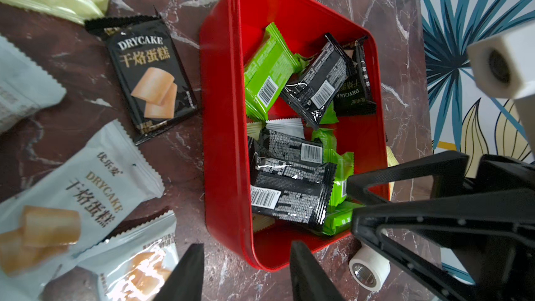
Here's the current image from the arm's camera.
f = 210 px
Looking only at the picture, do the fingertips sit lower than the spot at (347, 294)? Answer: nope
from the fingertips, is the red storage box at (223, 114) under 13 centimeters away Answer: yep
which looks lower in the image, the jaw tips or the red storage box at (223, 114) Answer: the jaw tips
